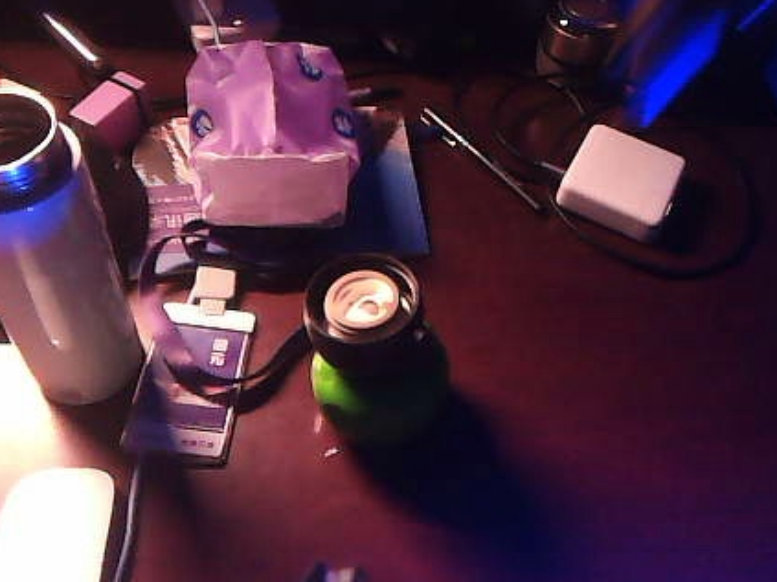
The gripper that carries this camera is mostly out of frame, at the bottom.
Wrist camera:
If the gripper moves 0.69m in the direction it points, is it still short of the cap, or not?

no

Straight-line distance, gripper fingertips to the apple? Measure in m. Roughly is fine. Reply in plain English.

The separation between the fingertips and the apple measures 0.36m.

